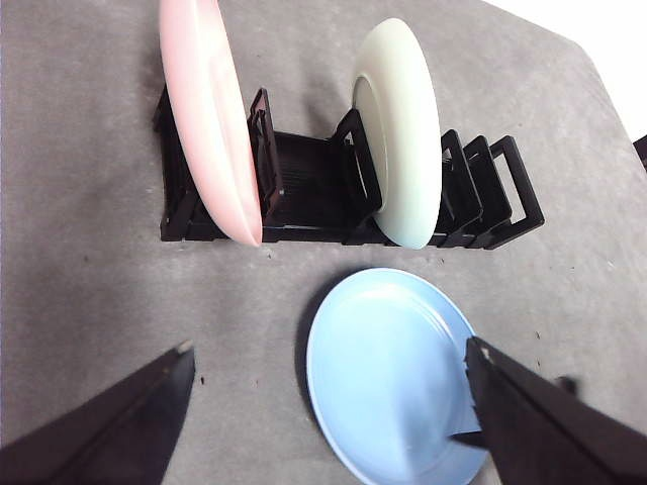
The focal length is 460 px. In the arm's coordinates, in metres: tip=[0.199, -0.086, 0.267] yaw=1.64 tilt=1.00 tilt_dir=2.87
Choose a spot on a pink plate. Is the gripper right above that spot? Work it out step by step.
Pink plate: pixel (203, 86)
Going straight down, the gripper lands at: (161, 462)
Offset right in the image ≈ -0.041 m (measured parallel to the ground, though from here the point appears right of the landing spot)
Offset up in the image ≈ 0.161 m
Image right, in the arm's axes = (cos(yaw), sin(yaw)) = (cos(1.64), sin(1.64)) = (-0.069, 0.998)
Image up, in the arm's axes = (-sin(yaw), cos(yaw)) = (-0.998, -0.069)
Move = offset right · image right + offset up · image up = -0.041 · (-0.069, 0.998) + 0.161 · (-0.998, -0.069) = (-0.158, -0.052) m
Target = tip + move = (0.199, -0.086) + (-0.158, -0.052) = (0.041, -0.138) m
Distance to move = √((-0.158)² + (-0.052)²) = 0.166 m
Lined up (within 0.02 m)? 0.166 ≥ 0.02, so no
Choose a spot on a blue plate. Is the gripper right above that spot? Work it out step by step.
Blue plate: pixel (389, 388)
Going straight down, the gripper lands at: (161, 462)
Offset right in the image ≈ 0.188 m
Offset up in the image ≈ 0.070 m
Image right, in the arm's axes = (cos(yaw), sin(yaw)) = (cos(1.64), sin(1.64)) = (-0.069, 0.998)
Image up, in the arm's axes = (-sin(yaw), cos(yaw)) = (-0.998, -0.069)
Move = offset right · image right + offset up · image up = 0.188 · (-0.069, 0.998) + 0.070 · (-0.998, -0.069) = (-0.083, 0.183) m
Target = tip + move = (0.199, -0.086) + (-0.083, 0.183) = (0.116, 0.097) m
Distance to move = √((-0.083)² + 0.183²) = 0.201 m
Lined up (within 0.02 m)? 0.201 ≥ 0.02, so no
